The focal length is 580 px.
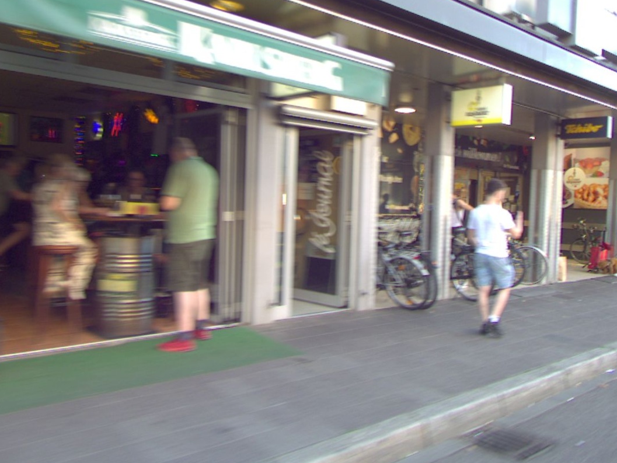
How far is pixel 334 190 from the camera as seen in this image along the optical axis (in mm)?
7636

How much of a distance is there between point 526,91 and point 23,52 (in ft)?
24.5

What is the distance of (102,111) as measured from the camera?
11587 mm

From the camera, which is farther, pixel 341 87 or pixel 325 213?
pixel 325 213

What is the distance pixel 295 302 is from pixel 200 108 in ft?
8.96

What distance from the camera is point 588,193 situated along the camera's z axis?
1526cm

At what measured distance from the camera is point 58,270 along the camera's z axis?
530 cm

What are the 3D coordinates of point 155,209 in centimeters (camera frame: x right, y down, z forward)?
(-146, -19, 543)

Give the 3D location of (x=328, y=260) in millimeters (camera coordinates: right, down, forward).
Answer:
(241, 355, 7526)

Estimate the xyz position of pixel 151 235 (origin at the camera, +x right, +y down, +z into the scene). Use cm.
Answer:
(-151, 3, 545)

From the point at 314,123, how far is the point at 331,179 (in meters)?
1.30

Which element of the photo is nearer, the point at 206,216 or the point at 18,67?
the point at 18,67

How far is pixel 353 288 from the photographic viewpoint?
7277 millimetres

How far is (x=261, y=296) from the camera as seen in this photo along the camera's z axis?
20.2 ft

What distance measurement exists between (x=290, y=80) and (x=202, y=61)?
688 millimetres

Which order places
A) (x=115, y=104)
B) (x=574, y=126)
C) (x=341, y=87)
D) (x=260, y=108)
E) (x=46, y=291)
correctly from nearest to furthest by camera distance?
(x=341, y=87), (x=46, y=291), (x=260, y=108), (x=574, y=126), (x=115, y=104)

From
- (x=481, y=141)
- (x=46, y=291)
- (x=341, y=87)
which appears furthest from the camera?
(x=481, y=141)

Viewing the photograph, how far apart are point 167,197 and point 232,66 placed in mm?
1636

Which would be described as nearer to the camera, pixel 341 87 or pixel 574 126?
pixel 341 87

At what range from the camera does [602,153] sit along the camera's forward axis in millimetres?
15023

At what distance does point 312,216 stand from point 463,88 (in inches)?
107

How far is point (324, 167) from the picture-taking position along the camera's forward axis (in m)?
7.68

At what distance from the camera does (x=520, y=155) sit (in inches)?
629
